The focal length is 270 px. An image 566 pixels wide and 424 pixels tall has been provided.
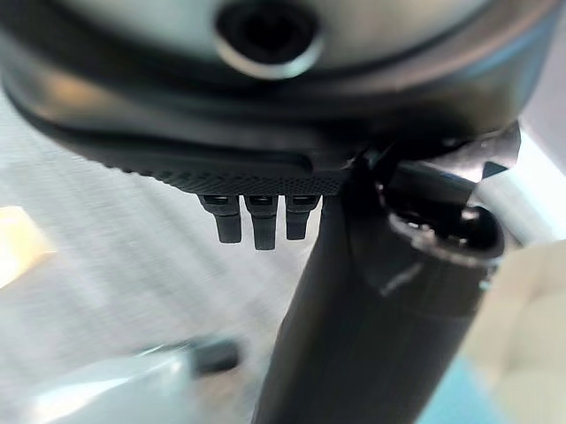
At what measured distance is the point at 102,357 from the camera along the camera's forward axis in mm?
481

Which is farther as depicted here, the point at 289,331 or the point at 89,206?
the point at 89,206

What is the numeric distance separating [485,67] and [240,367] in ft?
2.044

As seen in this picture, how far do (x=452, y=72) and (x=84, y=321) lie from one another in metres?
0.637

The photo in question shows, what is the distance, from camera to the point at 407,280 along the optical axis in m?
0.062

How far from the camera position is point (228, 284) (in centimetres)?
60.0

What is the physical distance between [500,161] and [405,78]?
0.032 meters

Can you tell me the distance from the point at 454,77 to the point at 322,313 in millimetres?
63

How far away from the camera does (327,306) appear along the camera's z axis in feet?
0.247

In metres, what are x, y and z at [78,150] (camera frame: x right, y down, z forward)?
(-0.050, -0.017, 0.062)

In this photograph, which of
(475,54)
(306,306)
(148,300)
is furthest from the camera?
(148,300)

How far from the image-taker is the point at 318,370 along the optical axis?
0.079 metres

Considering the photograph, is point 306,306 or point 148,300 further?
point 148,300

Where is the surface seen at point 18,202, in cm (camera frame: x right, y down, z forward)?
(-52.5, -3.8, 50.1)

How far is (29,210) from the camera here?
0.504m

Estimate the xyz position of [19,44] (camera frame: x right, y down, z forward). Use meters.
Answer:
(-0.048, -0.031, 0.045)

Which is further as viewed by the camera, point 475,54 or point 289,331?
point 289,331

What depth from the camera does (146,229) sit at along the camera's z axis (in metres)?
0.570

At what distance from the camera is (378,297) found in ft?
0.214

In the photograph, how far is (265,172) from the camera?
7.1 cm

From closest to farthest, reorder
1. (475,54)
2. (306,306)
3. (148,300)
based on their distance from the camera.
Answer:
(475,54) → (306,306) → (148,300)

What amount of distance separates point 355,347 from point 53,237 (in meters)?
0.645
